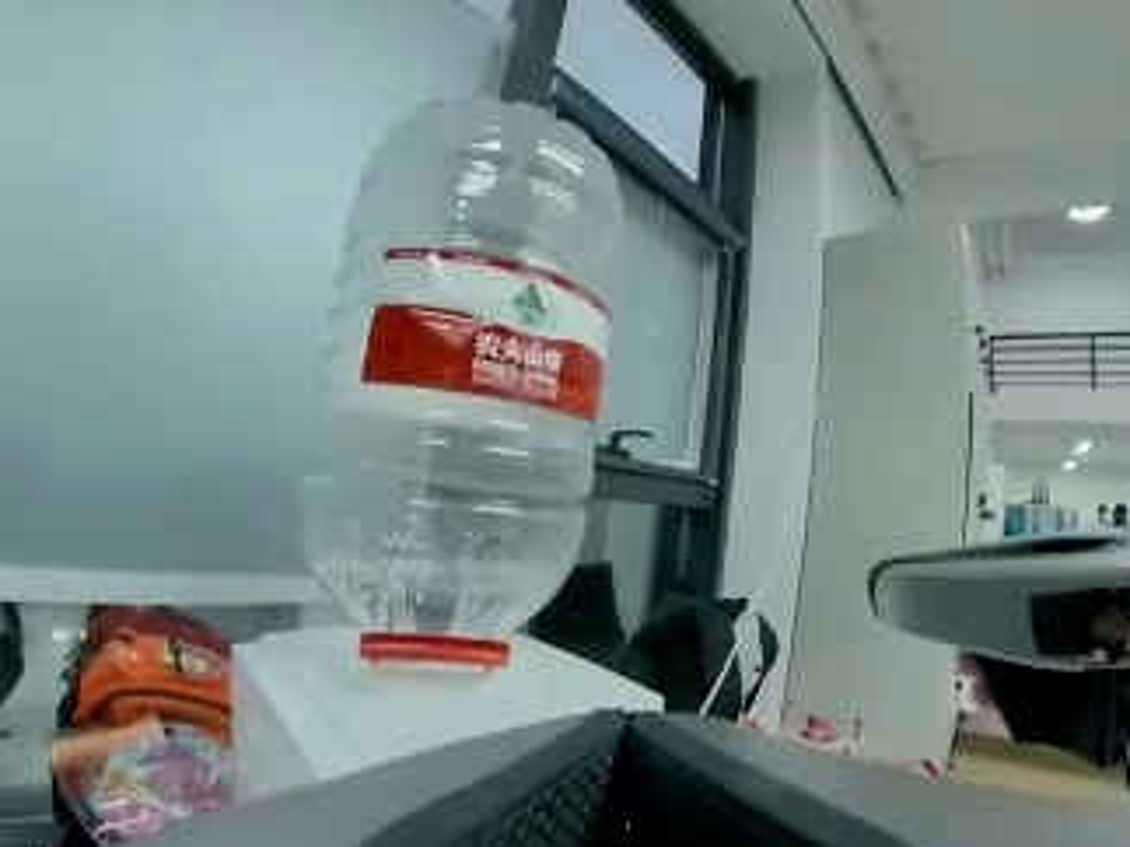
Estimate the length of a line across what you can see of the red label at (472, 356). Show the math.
True size ≈ 17.2 cm
Endpoints: (370, 340), (605, 379)
Size in the image = √((605 - 370)² + (379 - 340)²) = 238 px
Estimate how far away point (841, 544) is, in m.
1.279
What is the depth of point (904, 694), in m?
1.117
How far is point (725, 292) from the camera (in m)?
1.508
